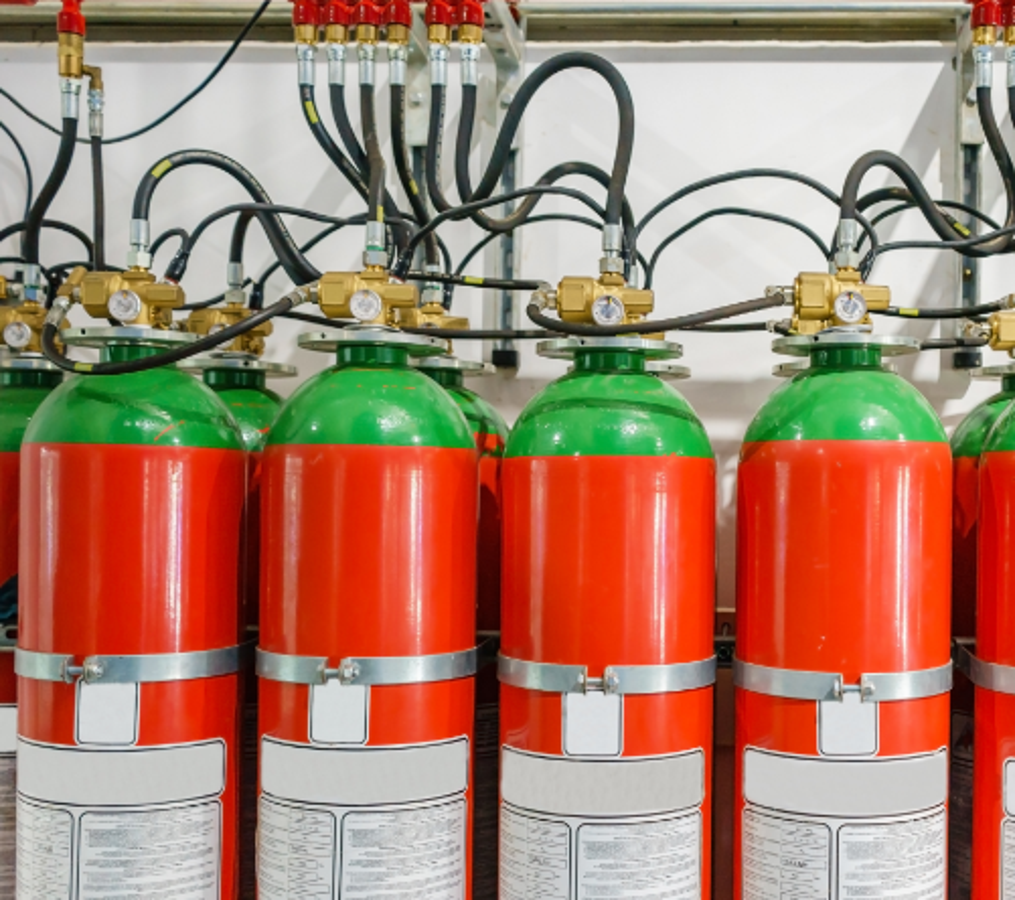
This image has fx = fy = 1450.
Query: If I drew a straight line from the black flexible hose at [655, 323] to the metal clamp at [130, 665], how long would it be? Give it in feet.
Result: 2.5 ft
Query: Estimate the distance from the camera to the cylinder neck at [845, 357]. Give it in feet.
Result: 6.1 ft
Query: Using depth, how far is pixel [442, 706] from the brass fitting at [130, 292]? Give it in feet.
Result: 2.1 ft
Query: At what distance from the camera does the brass fitting at [130, 292] appear? Give it in feet.
Result: 6.0 ft
Query: Range to the black flexible hose at [655, 323]? Give it in feet.
Result: 5.9 ft
